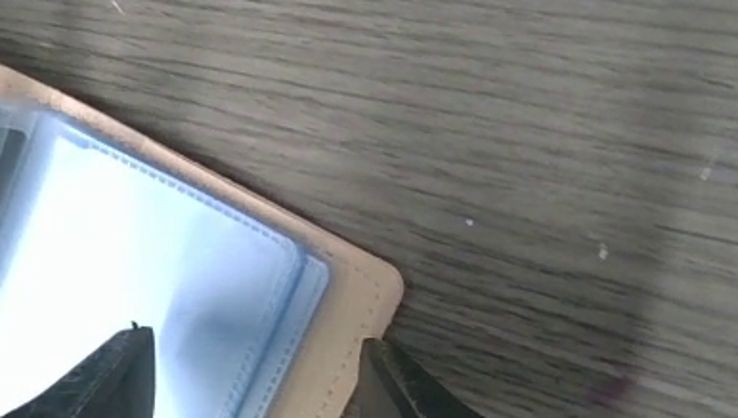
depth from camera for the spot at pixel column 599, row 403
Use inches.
About 5.5 in.
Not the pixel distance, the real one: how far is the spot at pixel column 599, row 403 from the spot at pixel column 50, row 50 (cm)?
About 13.0 cm.
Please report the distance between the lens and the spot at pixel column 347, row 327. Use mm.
About 154 mm.
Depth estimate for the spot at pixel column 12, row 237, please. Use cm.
About 16.7 cm.
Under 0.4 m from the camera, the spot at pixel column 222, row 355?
Yep.
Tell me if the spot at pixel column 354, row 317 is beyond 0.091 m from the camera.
Yep.
